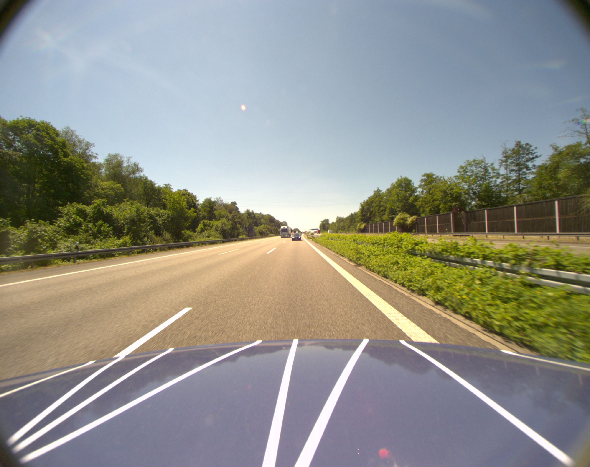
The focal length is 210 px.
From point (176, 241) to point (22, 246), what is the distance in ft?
47.2

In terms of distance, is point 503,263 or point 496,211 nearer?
point 503,263

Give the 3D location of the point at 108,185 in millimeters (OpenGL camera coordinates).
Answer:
(-35961, 9639, -39773)

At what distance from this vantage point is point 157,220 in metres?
26.4

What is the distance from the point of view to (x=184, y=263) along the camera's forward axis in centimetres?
1247

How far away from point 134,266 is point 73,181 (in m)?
38.8

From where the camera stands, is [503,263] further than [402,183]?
No

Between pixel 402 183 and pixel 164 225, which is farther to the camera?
pixel 402 183

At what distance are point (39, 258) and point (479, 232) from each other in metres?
42.5

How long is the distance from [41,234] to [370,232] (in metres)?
71.4

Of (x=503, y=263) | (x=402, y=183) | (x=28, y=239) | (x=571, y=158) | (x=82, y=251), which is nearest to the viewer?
(x=503, y=263)

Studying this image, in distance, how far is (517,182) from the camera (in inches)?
1193

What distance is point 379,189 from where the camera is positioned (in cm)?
6754

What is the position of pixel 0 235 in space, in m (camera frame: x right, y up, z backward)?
(-16.71, 0.02, -11.69)

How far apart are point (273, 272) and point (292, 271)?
32.2 inches

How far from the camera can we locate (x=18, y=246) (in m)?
12.5

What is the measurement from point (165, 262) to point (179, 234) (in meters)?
19.2

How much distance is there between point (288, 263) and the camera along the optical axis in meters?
11.3

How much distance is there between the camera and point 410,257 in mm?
7856

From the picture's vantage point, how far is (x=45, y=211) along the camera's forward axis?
28768 millimetres

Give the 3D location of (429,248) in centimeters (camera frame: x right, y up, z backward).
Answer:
(483, -46, -749)

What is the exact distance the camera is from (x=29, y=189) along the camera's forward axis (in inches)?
1201

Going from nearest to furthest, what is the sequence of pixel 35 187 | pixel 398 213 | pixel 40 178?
pixel 40 178 < pixel 35 187 < pixel 398 213
